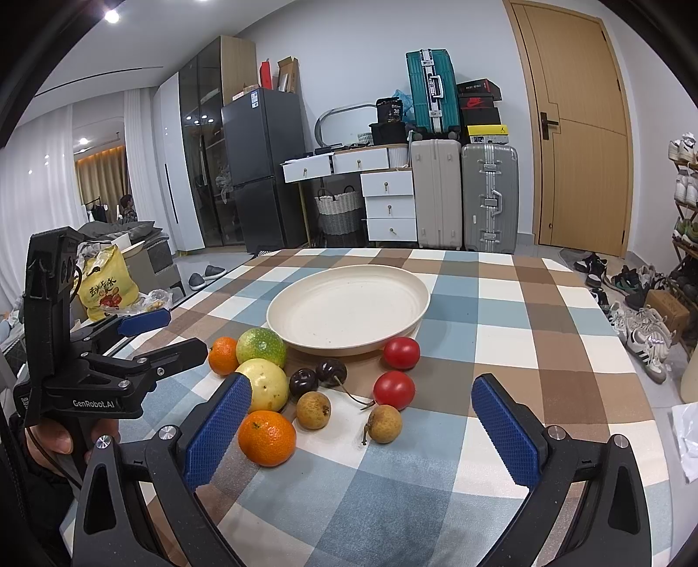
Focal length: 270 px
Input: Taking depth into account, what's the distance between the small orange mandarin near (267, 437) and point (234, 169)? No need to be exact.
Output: 2.69 m
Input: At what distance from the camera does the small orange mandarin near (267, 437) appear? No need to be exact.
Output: 0.17 m
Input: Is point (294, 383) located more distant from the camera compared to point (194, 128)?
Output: nope
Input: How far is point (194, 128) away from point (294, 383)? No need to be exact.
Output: 3.47 m
